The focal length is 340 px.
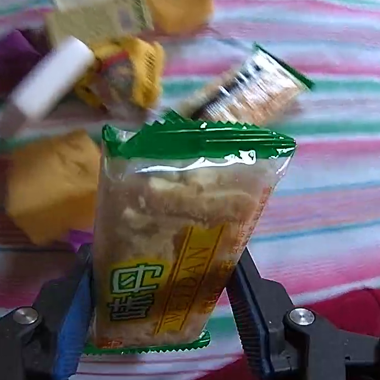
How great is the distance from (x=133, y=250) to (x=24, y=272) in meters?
0.161

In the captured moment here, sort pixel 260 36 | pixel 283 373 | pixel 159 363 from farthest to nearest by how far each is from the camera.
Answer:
pixel 260 36 > pixel 159 363 > pixel 283 373

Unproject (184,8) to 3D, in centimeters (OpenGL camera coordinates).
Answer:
(-0.2, 16.8, -28.2)

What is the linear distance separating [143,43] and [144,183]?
0.202 meters

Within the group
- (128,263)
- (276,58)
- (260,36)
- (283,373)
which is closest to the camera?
(283,373)

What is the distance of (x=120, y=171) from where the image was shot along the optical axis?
0.247 ft

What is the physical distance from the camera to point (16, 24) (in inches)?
11.58

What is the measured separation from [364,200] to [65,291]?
0.235 m

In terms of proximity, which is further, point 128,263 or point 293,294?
point 293,294

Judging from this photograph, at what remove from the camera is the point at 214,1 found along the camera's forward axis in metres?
0.318

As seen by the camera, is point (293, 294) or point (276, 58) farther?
point (276, 58)

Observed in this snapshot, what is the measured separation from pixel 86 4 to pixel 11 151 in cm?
12.9

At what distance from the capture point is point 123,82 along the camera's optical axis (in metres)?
0.234

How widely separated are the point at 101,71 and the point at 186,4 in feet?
0.404

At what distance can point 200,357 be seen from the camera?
19.9 cm

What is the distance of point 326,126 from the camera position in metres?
0.268

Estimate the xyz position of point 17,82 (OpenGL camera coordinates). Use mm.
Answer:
(-156, 96, -266)

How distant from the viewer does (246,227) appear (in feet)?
0.300

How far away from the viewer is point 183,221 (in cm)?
8.4

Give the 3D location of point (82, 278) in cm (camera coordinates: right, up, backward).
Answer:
(-3.1, -2.6, -9.4)

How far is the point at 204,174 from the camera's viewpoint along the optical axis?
0.259 feet

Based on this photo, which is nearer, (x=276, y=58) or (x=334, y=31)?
(x=276, y=58)

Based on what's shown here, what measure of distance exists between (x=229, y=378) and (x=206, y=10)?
0.305 metres
